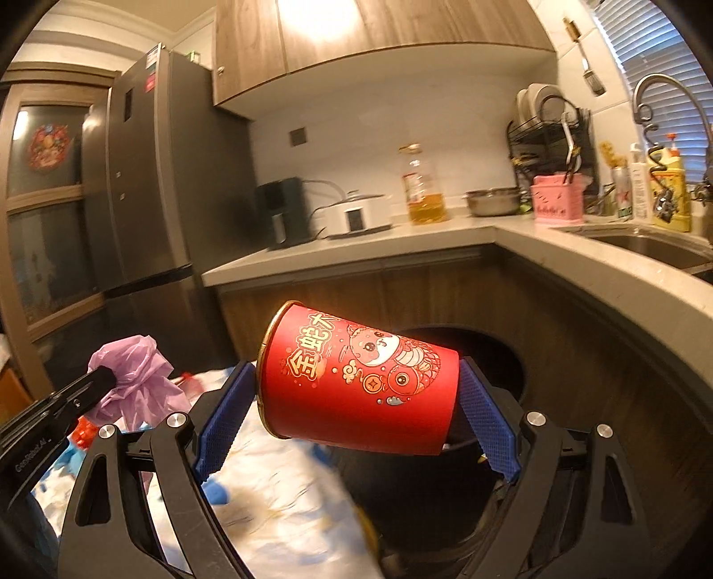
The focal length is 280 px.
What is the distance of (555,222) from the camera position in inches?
22.73

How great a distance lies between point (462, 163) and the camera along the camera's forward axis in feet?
3.73

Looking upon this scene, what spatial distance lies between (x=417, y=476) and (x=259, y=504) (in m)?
0.16

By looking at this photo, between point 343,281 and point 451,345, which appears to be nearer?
point 451,345

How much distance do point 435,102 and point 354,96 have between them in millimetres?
396

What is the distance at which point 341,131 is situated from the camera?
118.8 cm

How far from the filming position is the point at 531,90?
0.66 m

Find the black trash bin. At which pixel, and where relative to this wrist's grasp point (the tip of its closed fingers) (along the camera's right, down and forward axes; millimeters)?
(499,356), offset (172, 42, 161)

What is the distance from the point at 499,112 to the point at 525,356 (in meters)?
1.17

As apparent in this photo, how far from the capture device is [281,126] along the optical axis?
4.000ft

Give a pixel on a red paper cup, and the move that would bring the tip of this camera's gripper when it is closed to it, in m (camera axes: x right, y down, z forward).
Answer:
[361,383], offset (0.001, -0.001, -0.028)

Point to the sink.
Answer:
(655,245)

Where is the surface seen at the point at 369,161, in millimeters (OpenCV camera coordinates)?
(70, -619, 1210)

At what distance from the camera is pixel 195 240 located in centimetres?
86.6

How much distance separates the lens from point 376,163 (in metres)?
1.21

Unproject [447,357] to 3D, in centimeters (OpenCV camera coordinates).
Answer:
(3.9, 2.8, 11.0)

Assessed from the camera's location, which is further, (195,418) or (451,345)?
(451,345)

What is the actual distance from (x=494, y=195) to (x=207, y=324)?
119.4 cm

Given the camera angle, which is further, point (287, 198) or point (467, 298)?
point (287, 198)

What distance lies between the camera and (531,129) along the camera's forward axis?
79.8 centimetres
